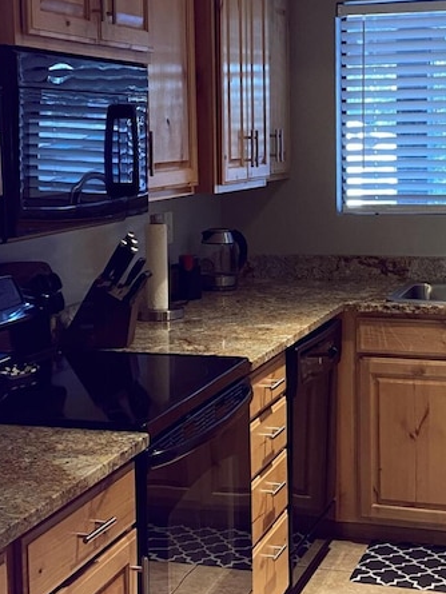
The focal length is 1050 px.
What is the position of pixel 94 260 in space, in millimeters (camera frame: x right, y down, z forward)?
(-410, -116, 3349)

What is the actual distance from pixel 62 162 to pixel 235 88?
1.31 meters

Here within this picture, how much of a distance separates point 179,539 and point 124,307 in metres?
0.80

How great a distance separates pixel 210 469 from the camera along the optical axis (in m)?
2.53

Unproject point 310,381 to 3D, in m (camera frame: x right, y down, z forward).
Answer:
(0.28, 0.27, 3.42)

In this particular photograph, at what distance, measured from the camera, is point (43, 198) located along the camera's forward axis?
7.85 feet

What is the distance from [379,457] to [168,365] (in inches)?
55.1

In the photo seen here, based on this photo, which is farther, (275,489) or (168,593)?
(275,489)

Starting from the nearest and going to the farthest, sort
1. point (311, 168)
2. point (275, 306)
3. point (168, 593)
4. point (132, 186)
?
point (168, 593)
point (132, 186)
point (275, 306)
point (311, 168)

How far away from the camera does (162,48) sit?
3.17 meters

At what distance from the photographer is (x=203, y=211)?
14.2 feet

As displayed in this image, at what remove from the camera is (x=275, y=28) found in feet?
13.6

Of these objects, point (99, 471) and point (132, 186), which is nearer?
point (99, 471)

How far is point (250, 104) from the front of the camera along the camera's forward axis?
3770 mm

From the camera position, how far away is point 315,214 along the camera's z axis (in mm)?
4418

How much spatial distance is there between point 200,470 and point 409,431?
1.54m

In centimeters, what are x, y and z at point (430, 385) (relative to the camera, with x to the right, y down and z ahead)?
(74, 31, 376)

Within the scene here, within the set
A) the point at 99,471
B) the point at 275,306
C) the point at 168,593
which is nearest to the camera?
the point at 99,471

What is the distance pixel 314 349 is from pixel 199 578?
1.14 meters

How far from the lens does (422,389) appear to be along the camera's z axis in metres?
3.77

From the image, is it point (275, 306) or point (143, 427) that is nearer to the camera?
point (143, 427)

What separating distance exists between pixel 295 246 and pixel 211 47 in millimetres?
1245

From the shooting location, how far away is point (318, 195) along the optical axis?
14.5 feet
